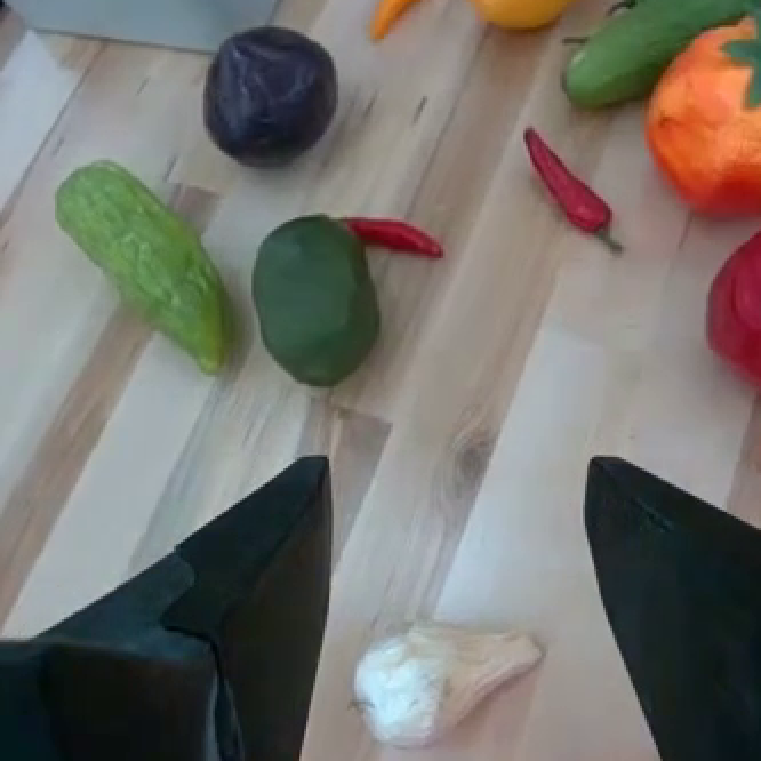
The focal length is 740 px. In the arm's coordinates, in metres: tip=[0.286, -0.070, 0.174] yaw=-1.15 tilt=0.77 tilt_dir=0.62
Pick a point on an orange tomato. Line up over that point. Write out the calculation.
Orange tomato: at (746, 154)
Where the gripper would land: (515, 609)
Error right in the image: about 0.096 m
Error up in the image: about 0.151 m
Image right, in the arm's axes = (cos(yaw), sin(yaw)) = (cos(-1.15), sin(-1.15)) = (0.408, -0.913)
Image up, in the arm's axes = (-sin(yaw), cos(yaw)) = (0.913, 0.408)
Move = error right * image right + error up * image up = 0.096 * (0.408, -0.913) + 0.151 * (0.913, 0.408) = (0.177, -0.026) m
Goal = tip + move = (0.286, -0.070) + (0.177, -0.026) = (0.463, -0.096) m
Distance to move = sqrt(0.177^2 + (-0.026)^2) = 0.179 m
Lined up already (within 0.02 m)? 0.179 >= 0.02, so no
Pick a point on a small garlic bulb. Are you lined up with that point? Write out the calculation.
Small garlic bulb: at (426, 675)
Where the gripper would land: (515, 609)
Error right in the image: about -0.028 m
Error up in the image: about -0.023 m
Image right, in the arm's axes = (cos(yaw), sin(yaw)) = (cos(-1.15), sin(-1.15)) = (0.408, -0.913)
Image up, in the arm's axes = (-sin(yaw), cos(yaw)) = (0.913, 0.408)
Move = error right * image right + error up * image up = -0.028 * (0.408, -0.913) + (-0.023) * (0.913, 0.408) = (-0.032, 0.016) m
Goal = tip + move = (0.286, -0.070) + (-0.032, 0.016) = (0.254, -0.054) m
Distance to move = sqrt((-0.032)^2 + 0.016^2) = 0.036 m
Lined up (within 0.02 m)? 0.036 >= 0.02, so no
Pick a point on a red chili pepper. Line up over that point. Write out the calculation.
Red chili pepper: at (583, 209)
Where the gripper would land: (515, 609)
Error right in the image: about 0.041 m
Error up in the image: about 0.162 m
Image right, in the arm's axes = (cos(yaw), sin(yaw)) = (cos(-1.15), sin(-1.15)) = (0.408, -0.913)
Image up, in the arm's axes = (-sin(yaw), cos(yaw)) = (0.913, 0.408)
Move = error right * image right + error up * image up = 0.041 * (0.408, -0.913) + 0.162 * (0.913, 0.408) = (0.165, 0.029) m
Goal = tip + move = (0.286, -0.070) + (0.165, 0.029) = (0.451, -0.041) m
Distance to move = sqrt(0.165^2 + 0.029^2) = 0.168 m
Lined up already (within 0.02 m)? 0.168 >= 0.02, so no
